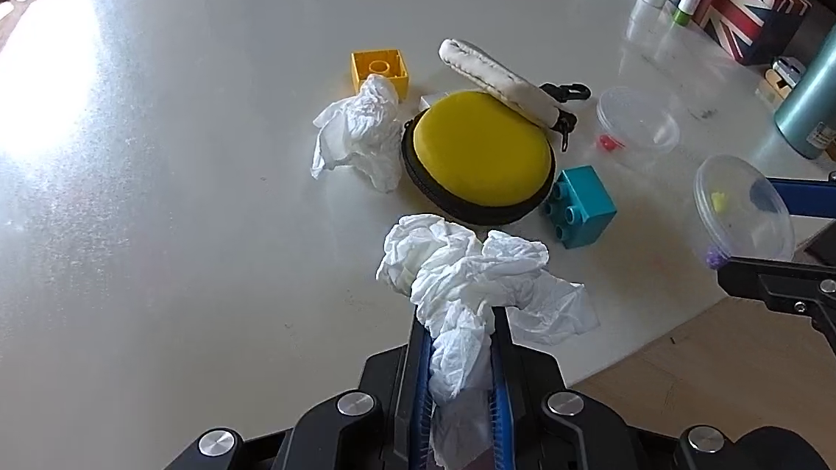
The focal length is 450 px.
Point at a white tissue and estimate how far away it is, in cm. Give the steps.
Location: (358, 128)
Opposite edges: (320, 130), (400, 134)
Span in pixels = √((400 - 320)² + (134 - 130)²) = 80 px
Physical span ≈ 4.2 cm
Depth = focal length · physical span / span in pixels = 450 · 4.2 / 80 = 23.6 cm
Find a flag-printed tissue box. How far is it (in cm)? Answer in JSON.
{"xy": [751, 15], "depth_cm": 38.4}
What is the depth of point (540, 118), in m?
0.236
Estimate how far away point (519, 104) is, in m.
0.227
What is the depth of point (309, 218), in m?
0.228
